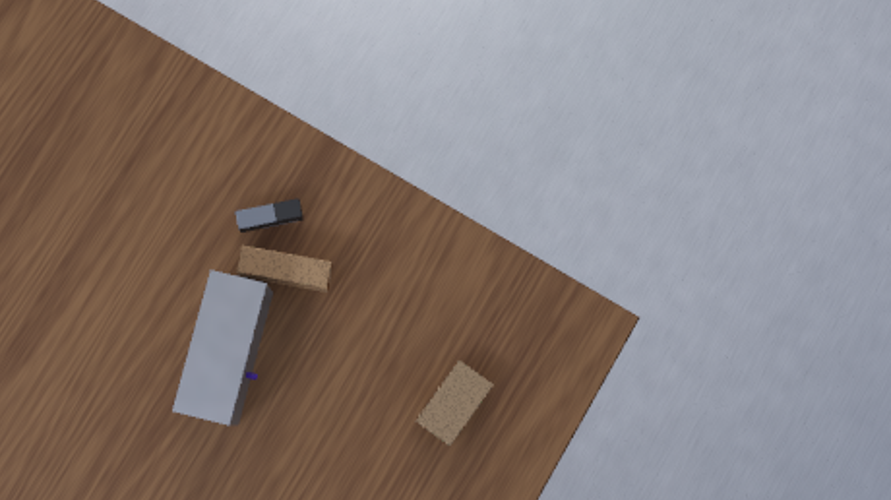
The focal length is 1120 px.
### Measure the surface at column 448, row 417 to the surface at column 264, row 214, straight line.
23 cm

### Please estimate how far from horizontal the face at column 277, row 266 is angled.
1°

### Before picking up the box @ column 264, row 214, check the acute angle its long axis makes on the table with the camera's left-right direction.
12°

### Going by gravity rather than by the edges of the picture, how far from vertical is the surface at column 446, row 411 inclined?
90°

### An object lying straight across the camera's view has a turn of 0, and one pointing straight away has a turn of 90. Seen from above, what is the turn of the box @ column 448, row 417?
55°

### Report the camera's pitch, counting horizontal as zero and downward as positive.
80°

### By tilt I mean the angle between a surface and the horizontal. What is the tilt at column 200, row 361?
0°

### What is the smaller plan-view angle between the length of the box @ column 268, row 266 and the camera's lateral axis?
10°

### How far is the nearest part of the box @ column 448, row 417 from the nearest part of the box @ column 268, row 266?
12 cm

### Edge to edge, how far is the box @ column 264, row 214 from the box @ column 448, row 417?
18 cm

